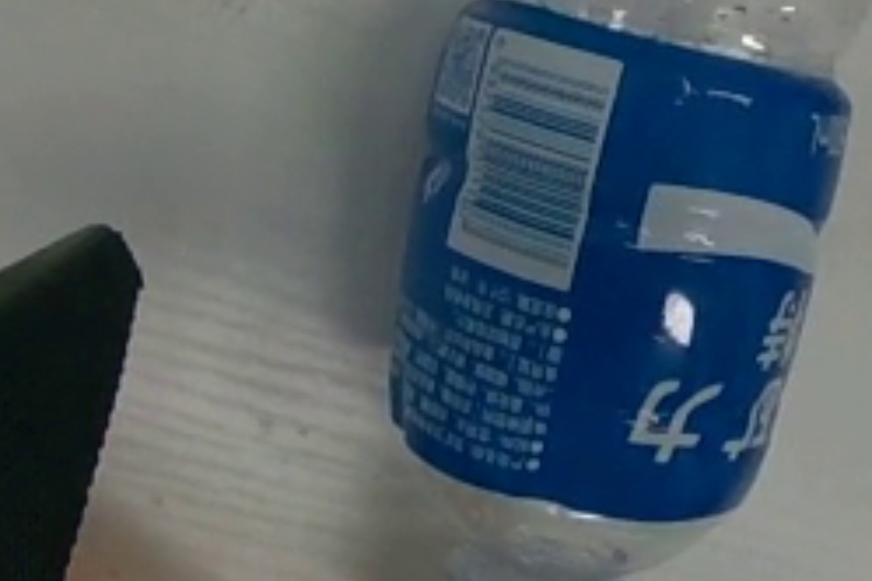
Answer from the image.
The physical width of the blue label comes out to 59 mm.
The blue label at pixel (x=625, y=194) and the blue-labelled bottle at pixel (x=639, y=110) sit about 12 mm from each other.
